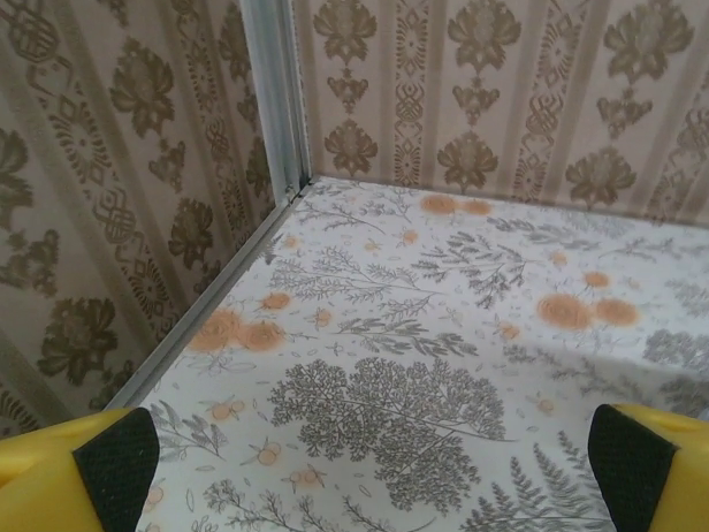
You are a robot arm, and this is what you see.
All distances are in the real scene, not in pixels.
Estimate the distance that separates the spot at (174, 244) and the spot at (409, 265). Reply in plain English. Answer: As the crow flies, the spot at (174, 244) to the spot at (409, 265) is 21.7 cm.
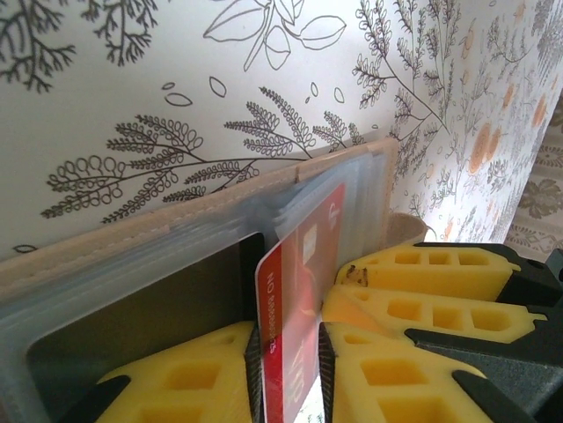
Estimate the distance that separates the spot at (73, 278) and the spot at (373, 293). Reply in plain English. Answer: As the crow flies, the spot at (73, 278) to the spot at (373, 293) is 8.9 cm.
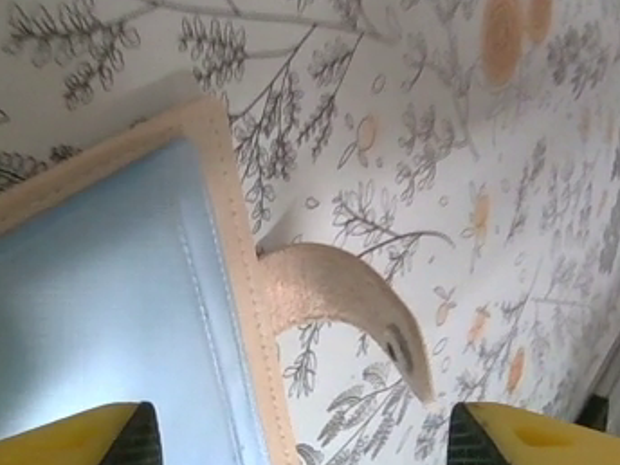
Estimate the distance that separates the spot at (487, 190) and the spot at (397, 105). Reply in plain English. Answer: As the crow flies, the spot at (487, 190) to the spot at (397, 105) is 8.3 cm.
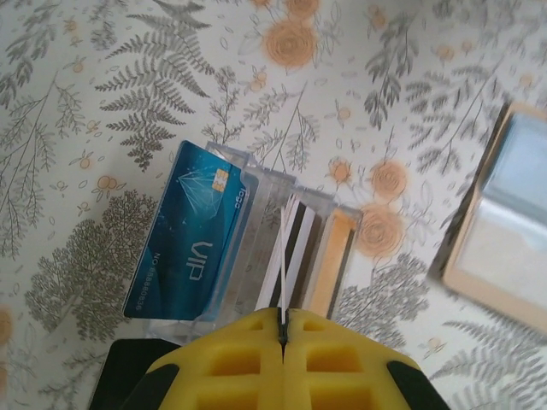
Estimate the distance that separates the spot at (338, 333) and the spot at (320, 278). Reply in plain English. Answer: As the crow flies, the spot at (338, 333) to the spot at (320, 278) is 13.3 cm.
